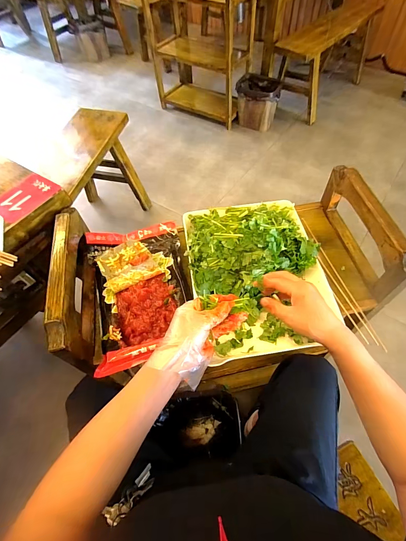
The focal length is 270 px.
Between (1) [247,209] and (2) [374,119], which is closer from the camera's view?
(1) [247,209]

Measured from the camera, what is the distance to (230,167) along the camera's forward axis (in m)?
1.655

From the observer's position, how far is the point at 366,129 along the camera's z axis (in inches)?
70.29

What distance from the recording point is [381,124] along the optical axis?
177.7 cm

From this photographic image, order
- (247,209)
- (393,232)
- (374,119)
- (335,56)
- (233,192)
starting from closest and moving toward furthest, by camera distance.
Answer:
(393,232) → (247,209) → (233,192) → (374,119) → (335,56)

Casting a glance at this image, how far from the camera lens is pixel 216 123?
1.959 meters

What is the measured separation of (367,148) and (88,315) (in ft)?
6.033

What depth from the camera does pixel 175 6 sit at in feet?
6.079

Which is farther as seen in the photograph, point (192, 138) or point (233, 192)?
point (192, 138)

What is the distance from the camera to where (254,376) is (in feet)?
3.039

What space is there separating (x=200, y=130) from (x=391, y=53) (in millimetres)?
1498

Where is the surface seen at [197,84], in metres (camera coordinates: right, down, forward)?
(-0.026, -1.429, 2.280)

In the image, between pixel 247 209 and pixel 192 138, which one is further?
pixel 192 138

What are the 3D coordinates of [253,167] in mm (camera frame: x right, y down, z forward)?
(303, -593, 1634)

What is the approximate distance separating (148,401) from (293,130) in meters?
1.944

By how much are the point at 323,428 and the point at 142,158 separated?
1.740 meters

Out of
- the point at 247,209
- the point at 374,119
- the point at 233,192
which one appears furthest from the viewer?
the point at 374,119

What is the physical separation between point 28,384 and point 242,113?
1.909 meters

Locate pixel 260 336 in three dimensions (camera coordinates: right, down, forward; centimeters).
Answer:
(10.3, 11.8, 46.0)

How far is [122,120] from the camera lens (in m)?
1.326

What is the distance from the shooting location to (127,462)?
312mm

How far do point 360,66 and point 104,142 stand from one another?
1.857 m

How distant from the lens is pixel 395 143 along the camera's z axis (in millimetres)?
1626
